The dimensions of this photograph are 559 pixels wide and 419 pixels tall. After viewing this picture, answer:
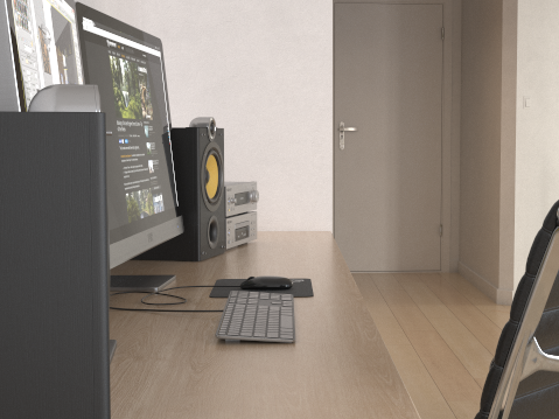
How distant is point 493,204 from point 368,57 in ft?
5.94

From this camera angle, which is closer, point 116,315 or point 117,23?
point 116,315

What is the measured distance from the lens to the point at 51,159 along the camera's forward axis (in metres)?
0.86

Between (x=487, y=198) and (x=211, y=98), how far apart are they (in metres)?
3.86

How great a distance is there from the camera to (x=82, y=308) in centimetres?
87

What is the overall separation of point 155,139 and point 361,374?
1106 millimetres

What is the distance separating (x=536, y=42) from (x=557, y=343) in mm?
5439

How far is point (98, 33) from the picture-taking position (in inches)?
75.6

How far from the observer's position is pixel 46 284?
864 millimetres

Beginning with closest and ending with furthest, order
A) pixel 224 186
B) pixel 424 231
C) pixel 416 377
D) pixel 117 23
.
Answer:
pixel 117 23 → pixel 224 186 → pixel 416 377 → pixel 424 231

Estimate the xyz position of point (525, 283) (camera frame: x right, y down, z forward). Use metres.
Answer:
(0.28, 0.08, 1.15)

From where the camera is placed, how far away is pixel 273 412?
1160 mm

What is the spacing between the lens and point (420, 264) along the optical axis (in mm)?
7969

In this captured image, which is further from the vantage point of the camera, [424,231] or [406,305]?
[424,231]

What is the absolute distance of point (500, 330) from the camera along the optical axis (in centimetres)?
556

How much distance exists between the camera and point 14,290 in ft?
2.82

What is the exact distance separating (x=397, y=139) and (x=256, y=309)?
6241mm

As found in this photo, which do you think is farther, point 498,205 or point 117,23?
point 498,205

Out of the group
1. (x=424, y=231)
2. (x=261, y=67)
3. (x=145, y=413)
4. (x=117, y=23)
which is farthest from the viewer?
(x=424, y=231)

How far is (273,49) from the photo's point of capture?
3316 millimetres

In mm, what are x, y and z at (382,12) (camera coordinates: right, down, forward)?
(782, -1499, 7836)

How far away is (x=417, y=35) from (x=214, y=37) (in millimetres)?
4764

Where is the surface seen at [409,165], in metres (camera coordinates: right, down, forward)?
(1.00, -0.34, 7.91)
